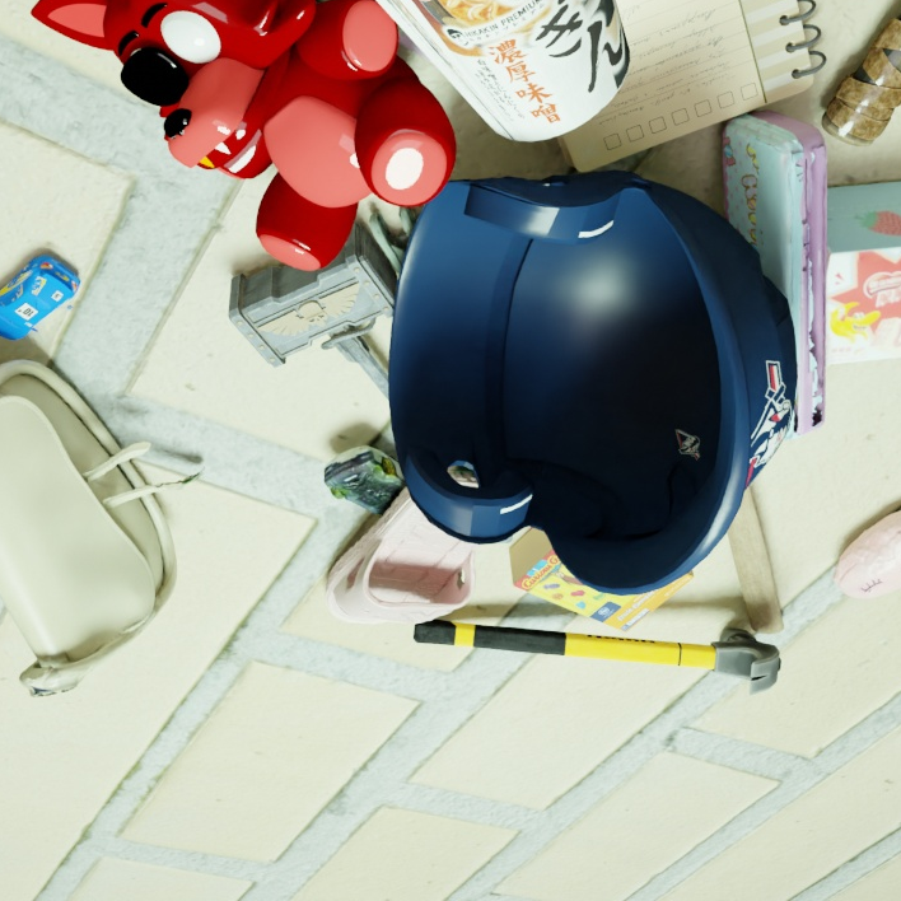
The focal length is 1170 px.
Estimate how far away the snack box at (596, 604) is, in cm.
98.5
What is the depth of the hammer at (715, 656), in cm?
102.2
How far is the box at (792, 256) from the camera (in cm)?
75.4
